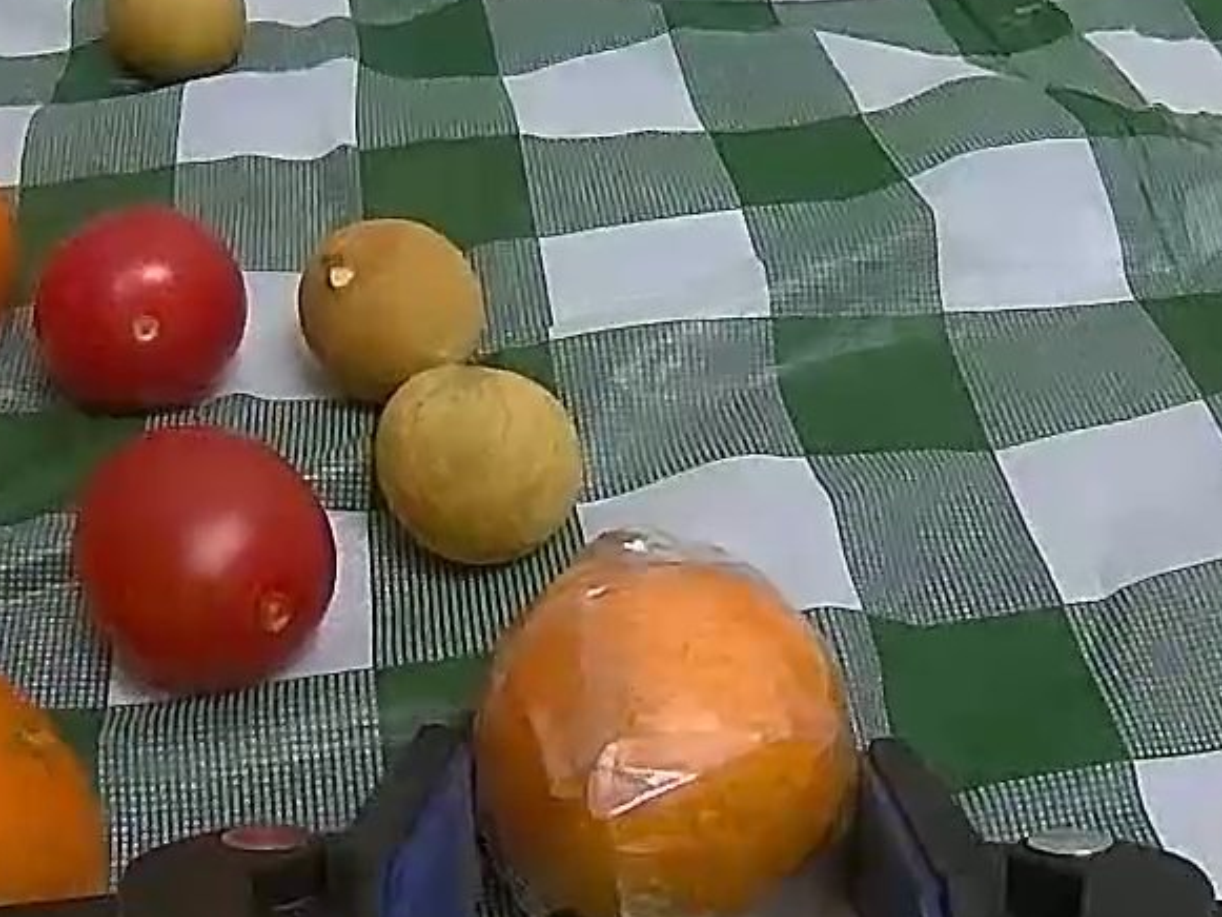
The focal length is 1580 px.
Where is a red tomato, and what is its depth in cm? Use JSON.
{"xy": [196, 524], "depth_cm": 17.1}
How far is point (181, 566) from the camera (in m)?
0.169
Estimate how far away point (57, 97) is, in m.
0.275
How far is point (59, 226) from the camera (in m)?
0.243
